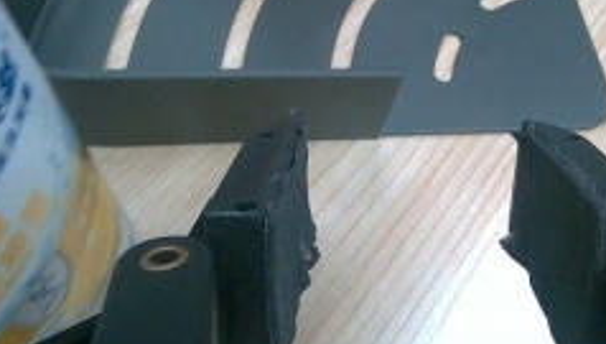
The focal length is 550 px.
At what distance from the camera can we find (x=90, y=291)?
12.1cm

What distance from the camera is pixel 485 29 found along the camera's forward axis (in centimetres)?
22.3

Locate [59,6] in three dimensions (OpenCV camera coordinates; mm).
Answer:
(-89, -61, 211)

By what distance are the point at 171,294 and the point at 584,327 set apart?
5.6 centimetres

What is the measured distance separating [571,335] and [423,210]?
0.363ft

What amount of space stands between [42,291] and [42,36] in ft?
0.415

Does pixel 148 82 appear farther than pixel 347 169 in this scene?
No

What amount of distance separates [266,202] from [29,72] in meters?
0.046

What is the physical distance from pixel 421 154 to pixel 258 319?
0.131m

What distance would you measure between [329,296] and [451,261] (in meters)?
0.043

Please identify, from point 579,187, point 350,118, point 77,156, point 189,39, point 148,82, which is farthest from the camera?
point 189,39

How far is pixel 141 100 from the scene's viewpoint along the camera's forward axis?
167 millimetres

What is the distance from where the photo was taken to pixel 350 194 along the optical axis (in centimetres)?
19.0

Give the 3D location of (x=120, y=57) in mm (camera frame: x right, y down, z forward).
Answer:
(-65, -42, 206)

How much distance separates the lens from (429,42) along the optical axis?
218 millimetres

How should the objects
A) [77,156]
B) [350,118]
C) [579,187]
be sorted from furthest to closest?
[350,118], [77,156], [579,187]

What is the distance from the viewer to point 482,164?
0.198 m

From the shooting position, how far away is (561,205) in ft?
0.269

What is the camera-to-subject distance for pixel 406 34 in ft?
0.719

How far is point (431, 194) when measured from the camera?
7.55 inches

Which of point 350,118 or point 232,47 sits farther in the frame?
point 232,47

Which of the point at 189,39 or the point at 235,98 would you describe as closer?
the point at 235,98

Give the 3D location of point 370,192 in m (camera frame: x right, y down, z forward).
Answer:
(0.024, 0.007, 0.191)
